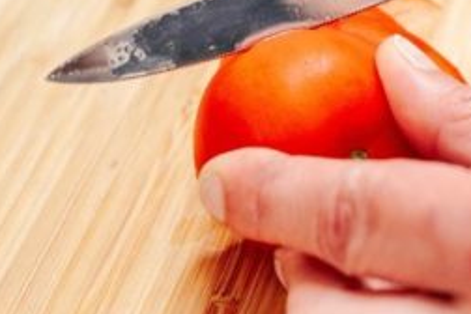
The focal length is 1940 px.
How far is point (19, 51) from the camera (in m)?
0.478
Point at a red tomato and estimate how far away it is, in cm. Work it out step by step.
Position in the image: (307, 94)
Endpoints: (197, 120), (451, 64)
Size in the image = sqrt((451 - 197)^2 + (120 - 64)^2) = 260 px
True size ≈ 5.5 cm
Depth = focal length * true size / size in the image = 1940 * 5.5 / 260 = 41.0 cm
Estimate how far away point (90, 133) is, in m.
0.458
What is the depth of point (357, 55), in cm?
41.8
